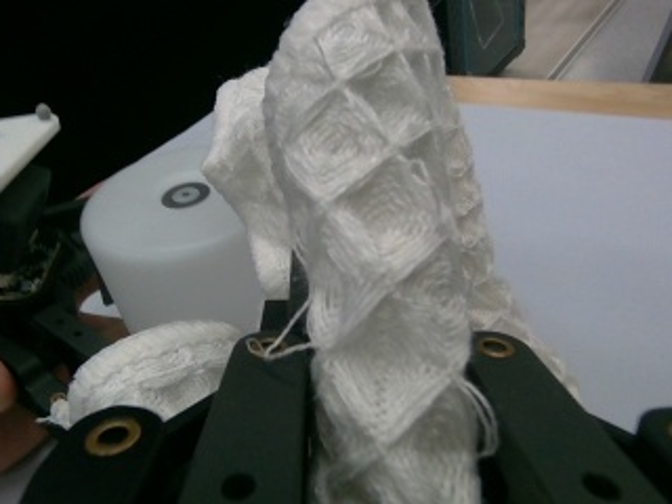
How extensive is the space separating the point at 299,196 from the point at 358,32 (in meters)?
0.027

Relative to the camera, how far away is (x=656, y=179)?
30.5 cm

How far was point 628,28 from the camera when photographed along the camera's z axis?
1.879m

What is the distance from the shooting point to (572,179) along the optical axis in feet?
1.072

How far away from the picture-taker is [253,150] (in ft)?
0.368

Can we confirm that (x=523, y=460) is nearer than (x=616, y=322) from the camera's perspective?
Yes

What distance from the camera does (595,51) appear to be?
5.979 ft

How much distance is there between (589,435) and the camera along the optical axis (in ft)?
0.190

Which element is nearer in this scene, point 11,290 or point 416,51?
point 416,51

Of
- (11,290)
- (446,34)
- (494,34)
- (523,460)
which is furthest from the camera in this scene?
(494,34)

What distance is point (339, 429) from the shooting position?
6.6cm

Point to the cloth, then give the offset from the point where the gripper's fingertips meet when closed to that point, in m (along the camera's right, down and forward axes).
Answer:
[368,242], offset (0.000, -0.008, -0.046)

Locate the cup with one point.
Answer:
(166, 253)

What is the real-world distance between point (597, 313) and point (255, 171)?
211 millimetres

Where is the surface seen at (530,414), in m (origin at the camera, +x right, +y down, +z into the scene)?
(0.026, 0.022, 0.062)

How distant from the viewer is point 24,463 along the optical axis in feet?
0.847

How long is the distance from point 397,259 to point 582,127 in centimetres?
37.0

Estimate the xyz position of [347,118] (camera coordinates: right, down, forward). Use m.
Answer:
(0.002, -0.020, 0.069)

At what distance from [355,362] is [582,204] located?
290 millimetres
